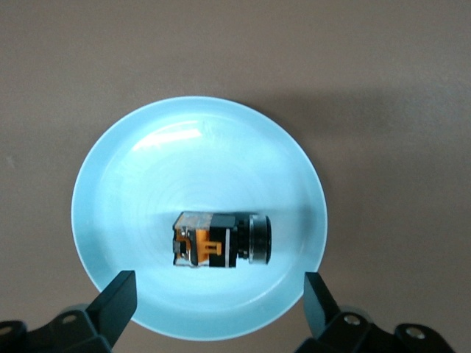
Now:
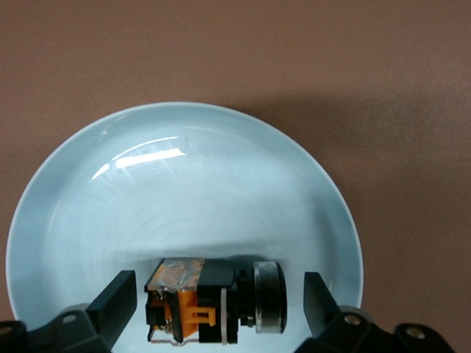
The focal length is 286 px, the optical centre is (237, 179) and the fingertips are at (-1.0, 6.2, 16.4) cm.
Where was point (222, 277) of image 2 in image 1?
[226, 222]
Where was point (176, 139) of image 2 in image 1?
[196, 123]
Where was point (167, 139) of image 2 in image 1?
[189, 122]
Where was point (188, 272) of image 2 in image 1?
[202, 220]
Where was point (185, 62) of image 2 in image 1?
[204, 64]
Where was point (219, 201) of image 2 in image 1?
[226, 170]
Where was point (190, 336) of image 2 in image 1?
[203, 262]
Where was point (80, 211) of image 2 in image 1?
[122, 174]
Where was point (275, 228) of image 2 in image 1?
[266, 192]
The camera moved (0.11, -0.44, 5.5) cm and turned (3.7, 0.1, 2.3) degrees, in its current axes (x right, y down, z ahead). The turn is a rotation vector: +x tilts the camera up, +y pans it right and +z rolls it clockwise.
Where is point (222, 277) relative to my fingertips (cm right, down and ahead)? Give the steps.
In image 1: (226, 222)
Lens distortion: small
Without the rotation = (226, 222) rotated by (-3.7, -0.1, -2.3) degrees = (227, 242)
Shift in y = 242 - 277 = -35 px
Pixels from centre = 242 - 179 = 63 px
Depth = (focal length × move down - pixels from centre × move ahead) / shift = (286 × (-0.44) - 63 × 5.5) / (-35) = (-125.84 - 346.5) / (-35) = -472.34 / (-35) = 13.5 cm
Right of the camera = (x - centre x) × depth / focal length = (222 - 237) × 13.5 / 286 = -0.7 cm
Down from the camera = (y - centre y) × depth / focal length = (277 - 179) × 13.5 / 286 = 4.6 cm
Offset = (right, down, depth) - fingertips = (-0.7, 4.6, 13.5) - (-1.0, 6.2, 16.4) = (0.3, -1.6, -2.9) cm
If I closed now, would that point be between the fingertips? no
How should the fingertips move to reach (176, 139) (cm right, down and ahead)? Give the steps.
In image 1: (196, 123)
Lens distortion: small
Without the rotation = (196, 123) rotated by (-3.7, -0.1, -2.3) degrees = (194, 144)
Shift in x = 194 - 176 = 18 px
Pixels from centre = 194 - 237 = -43 px
Depth = (focal length × move right - pixels from centre × move ahead) / shift = (286 × 0.11 - (-43) × 5.5) / 18 = (31.46 - (-236.5)) / 18 = 267.96 / 18 = 14.9 cm
Right of the camera = (x - centre x) × depth / focal length = (176 - 237) × 14.9 / 286 = -3.2 cm
Down from the camera = (y - centre y) × depth / focal length = (139 - 179) × 14.9 / 286 = -2.1 cm
Offset = (right, down, depth) - fingertips = (-3.2, -2.1, 14.9) - (-1.0, 6.2, 16.4) = (-2.2, -8.3, -1.5) cm
If I closed now, would that point be between the fingertips? no
